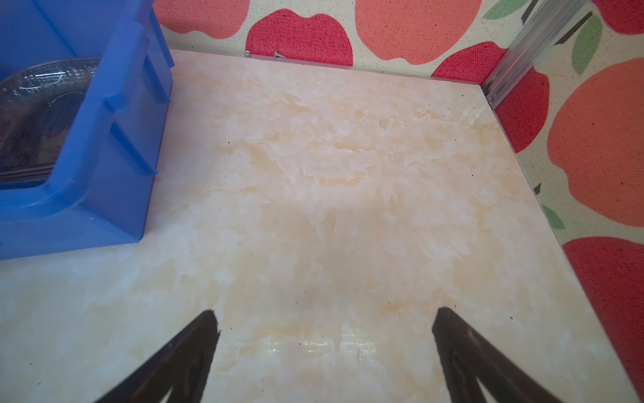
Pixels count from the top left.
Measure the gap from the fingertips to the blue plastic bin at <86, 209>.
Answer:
My estimate: 15.9cm.
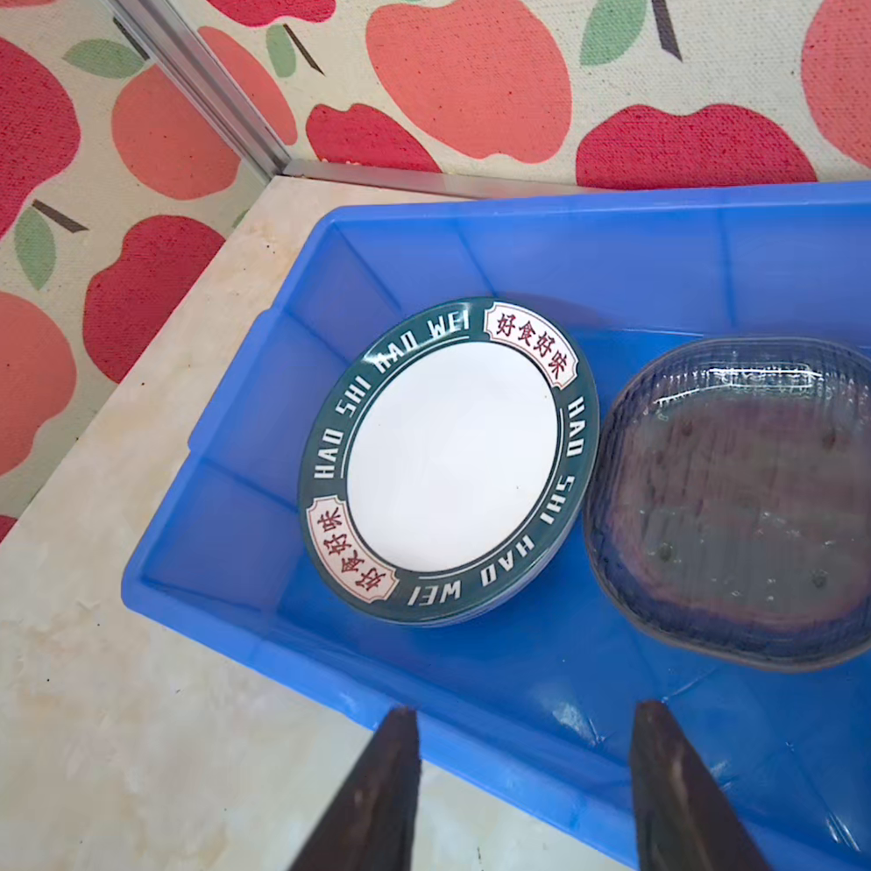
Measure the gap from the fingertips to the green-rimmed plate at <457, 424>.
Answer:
My estimate: 26.7cm.
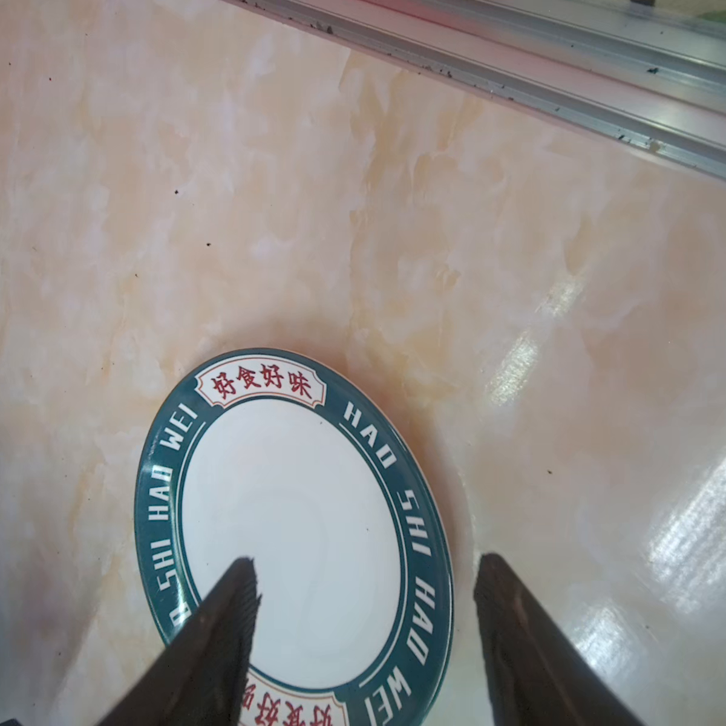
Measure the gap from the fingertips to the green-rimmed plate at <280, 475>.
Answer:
My estimate: 11.5cm.
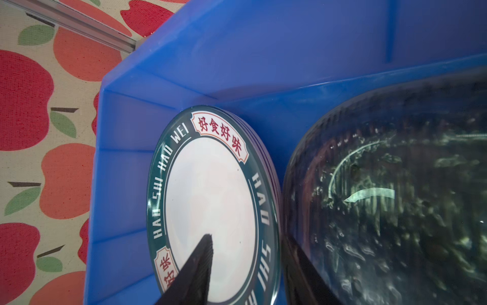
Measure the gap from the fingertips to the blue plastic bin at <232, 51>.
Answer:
My estimate: 10.3cm.
